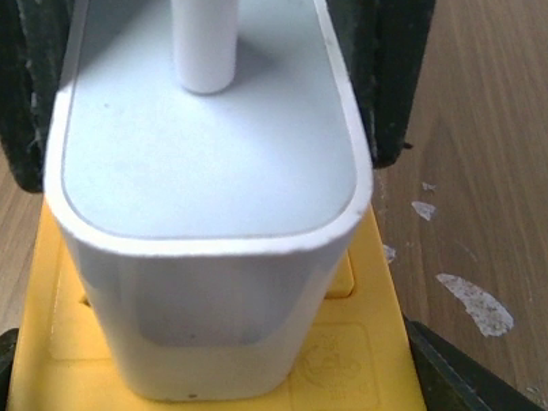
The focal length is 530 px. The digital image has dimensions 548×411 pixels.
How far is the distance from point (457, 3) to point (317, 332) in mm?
261

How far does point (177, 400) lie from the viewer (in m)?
0.071

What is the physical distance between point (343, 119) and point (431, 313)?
0.503 ft

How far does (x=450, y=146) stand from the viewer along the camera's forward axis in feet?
0.761

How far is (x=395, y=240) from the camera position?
0.664 ft

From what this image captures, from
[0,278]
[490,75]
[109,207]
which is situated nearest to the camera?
[109,207]

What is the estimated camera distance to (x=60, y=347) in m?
0.074

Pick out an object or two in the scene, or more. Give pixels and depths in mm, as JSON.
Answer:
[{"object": "yellow socket block", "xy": [210, 404], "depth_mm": 72}, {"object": "white plug", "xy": [210, 159], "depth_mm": 43}]

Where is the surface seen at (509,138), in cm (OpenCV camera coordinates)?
(10.0, -2.9, 23.8)

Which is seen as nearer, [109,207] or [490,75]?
[109,207]

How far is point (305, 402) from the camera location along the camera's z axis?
0.075 m

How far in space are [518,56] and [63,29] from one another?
0.875 ft

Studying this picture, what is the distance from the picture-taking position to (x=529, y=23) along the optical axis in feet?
0.938

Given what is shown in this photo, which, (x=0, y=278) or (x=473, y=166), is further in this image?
(x=473, y=166)

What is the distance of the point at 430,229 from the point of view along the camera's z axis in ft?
0.679

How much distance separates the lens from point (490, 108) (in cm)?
24.7

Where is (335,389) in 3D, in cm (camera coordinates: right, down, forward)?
(0.8, 2.5, 7.6)
